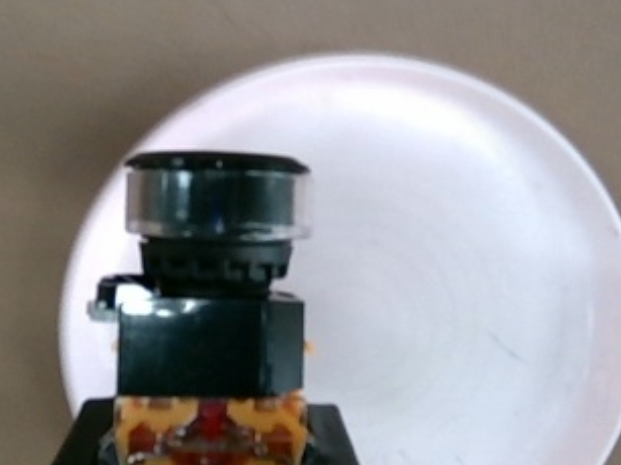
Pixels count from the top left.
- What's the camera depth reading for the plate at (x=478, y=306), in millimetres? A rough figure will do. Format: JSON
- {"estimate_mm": 266}
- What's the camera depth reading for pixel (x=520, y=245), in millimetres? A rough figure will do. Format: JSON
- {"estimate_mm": 260}
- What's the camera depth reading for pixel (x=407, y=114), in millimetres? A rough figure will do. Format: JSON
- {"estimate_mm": 245}
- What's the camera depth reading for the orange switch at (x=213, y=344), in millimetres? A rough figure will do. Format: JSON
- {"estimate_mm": 132}
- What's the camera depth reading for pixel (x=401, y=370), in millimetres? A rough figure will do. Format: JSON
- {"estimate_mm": 272}
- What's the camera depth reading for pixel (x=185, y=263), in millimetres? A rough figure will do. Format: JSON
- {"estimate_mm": 132}
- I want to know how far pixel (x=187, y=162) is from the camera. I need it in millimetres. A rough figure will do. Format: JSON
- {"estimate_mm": 128}
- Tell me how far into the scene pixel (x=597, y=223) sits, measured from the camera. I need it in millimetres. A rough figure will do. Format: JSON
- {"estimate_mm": 253}
